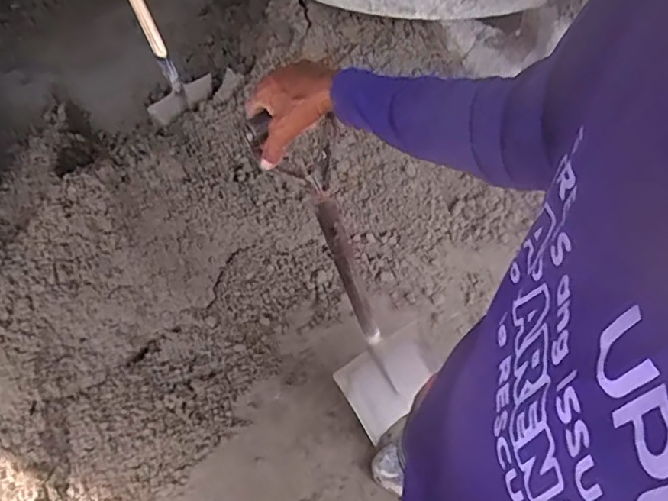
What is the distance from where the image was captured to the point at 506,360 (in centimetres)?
37.3

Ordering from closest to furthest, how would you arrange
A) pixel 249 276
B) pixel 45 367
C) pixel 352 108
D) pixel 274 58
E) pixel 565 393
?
1. pixel 565 393
2. pixel 352 108
3. pixel 45 367
4. pixel 249 276
5. pixel 274 58

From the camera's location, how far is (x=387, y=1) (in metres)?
1.525

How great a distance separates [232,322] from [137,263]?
33.4cm

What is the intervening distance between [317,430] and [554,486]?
115.9cm

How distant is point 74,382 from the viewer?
1281 mm

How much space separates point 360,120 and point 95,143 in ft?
5.455

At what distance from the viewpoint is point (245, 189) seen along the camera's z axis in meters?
1.631

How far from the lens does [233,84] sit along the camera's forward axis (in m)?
1.778

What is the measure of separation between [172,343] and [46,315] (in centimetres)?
32.9

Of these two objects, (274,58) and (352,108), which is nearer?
(352,108)

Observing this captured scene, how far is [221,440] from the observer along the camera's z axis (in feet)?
4.550

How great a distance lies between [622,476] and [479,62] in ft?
5.484

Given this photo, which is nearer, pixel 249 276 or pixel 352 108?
pixel 352 108

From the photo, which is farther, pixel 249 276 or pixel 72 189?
pixel 249 276

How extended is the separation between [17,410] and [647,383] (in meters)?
1.303

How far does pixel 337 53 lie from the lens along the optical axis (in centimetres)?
173.3

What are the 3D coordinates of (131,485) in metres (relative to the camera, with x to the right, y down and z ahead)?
(-0.466, 0.541, 1.305)

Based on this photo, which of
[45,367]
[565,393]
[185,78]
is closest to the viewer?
[565,393]

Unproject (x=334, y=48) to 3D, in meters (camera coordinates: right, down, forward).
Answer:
(0.002, -0.616, 1.726)

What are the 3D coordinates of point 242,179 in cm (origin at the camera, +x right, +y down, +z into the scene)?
(-26.6, -20.5, 164.6)

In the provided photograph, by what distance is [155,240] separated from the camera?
1.381m

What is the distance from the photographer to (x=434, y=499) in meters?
0.484
